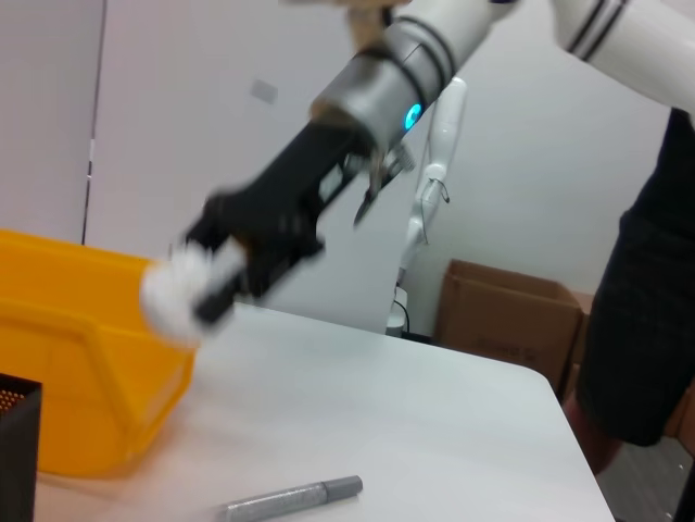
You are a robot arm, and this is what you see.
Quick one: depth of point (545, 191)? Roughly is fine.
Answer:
roughly 265cm
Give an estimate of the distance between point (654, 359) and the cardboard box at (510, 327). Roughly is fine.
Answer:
roughly 136cm
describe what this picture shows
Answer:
A robot arm with a black gripper holds a blurry white object beside a yellow-orange bin on a white table, with a grey marker-like stick in front and a second arm, cardboard boxes and part of a person behind.
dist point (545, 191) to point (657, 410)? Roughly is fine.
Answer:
roughly 160cm
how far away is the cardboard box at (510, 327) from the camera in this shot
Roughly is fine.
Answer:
roughly 246cm
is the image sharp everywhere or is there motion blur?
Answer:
No, the gripper and the white thing it holds are motion-blurred, while the background is a bit clearer.
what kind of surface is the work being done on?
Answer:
a smooth white tabletop
